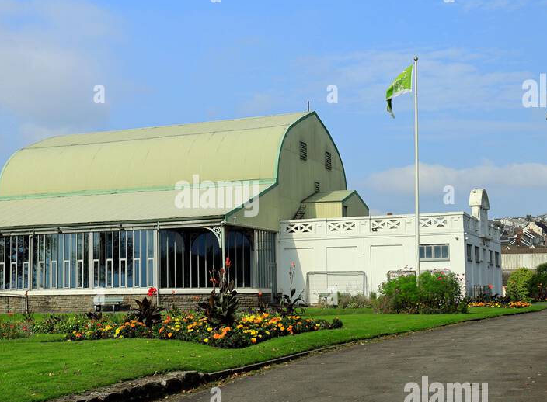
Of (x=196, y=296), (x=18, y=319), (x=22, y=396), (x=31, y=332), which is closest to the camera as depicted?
(x=22, y=396)

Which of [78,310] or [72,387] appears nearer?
[72,387]

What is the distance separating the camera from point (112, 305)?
122 ft

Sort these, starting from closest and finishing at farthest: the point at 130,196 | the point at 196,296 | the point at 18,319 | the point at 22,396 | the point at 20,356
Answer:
1. the point at 22,396
2. the point at 20,356
3. the point at 18,319
4. the point at 196,296
5. the point at 130,196

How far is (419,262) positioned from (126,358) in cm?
2689

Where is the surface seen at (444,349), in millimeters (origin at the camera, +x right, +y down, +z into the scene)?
(4178, 3665, 18934)

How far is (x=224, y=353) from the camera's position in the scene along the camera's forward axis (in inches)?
681

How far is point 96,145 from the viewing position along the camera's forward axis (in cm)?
5215

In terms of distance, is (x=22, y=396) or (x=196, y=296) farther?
(x=196, y=296)

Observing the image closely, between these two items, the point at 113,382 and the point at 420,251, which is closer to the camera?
the point at 113,382

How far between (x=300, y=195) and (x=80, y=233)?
46.7 feet

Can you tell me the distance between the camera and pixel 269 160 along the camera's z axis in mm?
45274

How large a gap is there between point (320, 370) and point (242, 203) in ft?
79.2

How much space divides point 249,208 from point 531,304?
58.2ft

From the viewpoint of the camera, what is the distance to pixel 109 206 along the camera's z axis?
143 ft

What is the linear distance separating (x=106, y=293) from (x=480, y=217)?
21.6 meters

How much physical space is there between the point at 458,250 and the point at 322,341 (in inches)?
846

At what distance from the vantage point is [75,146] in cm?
5290

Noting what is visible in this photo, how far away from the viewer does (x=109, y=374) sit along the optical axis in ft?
42.7

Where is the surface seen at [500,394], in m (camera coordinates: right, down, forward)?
(3.67, 3.14, 12.50)

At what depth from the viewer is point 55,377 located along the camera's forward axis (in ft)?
41.3

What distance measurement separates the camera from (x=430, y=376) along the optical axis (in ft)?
46.8

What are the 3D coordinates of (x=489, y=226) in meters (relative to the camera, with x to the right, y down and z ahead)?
(13.08, 1.56, 47.27)
